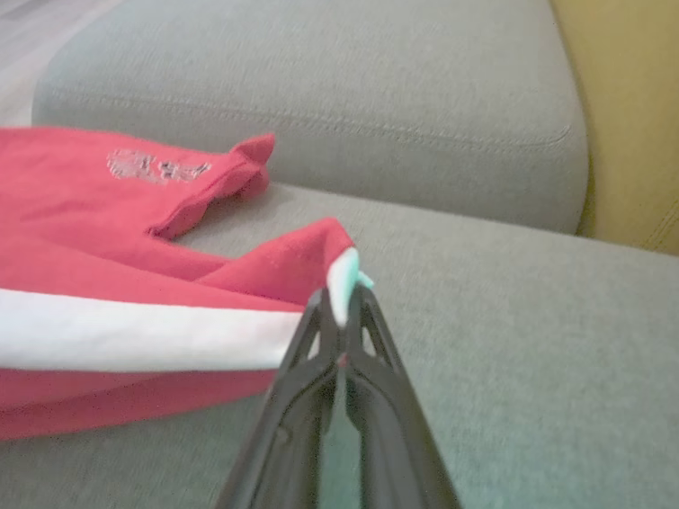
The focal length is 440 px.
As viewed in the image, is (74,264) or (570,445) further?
(74,264)

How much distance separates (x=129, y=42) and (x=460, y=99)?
1.065ft

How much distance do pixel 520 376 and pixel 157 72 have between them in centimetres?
40.6

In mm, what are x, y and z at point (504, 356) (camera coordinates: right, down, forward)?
(64, 40, 173)

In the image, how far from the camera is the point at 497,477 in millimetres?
139

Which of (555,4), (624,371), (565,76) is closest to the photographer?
(624,371)

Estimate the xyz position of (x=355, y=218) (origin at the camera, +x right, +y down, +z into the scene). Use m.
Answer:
(0.009, -0.019, 0.240)

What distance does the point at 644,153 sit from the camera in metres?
0.359

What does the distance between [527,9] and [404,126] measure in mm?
292

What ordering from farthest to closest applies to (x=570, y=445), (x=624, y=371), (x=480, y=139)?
(x=480, y=139) > (x=624, y=371) > (x=570, y=445)

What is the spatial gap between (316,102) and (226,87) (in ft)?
0.276

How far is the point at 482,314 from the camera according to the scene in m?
0.189

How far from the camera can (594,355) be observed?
176 mm

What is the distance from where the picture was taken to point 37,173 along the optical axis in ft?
0.757

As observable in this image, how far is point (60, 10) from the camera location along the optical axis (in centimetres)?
148.9

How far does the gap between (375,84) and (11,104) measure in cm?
108.3

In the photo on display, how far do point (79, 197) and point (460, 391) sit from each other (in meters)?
0.200

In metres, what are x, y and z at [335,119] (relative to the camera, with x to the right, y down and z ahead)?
(-0.004, -0.117, 0.386)

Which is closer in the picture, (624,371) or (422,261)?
(624,371)

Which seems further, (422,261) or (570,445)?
(422,261)

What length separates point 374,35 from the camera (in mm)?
434

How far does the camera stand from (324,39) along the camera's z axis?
428mm

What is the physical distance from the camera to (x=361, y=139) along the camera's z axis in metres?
0.384
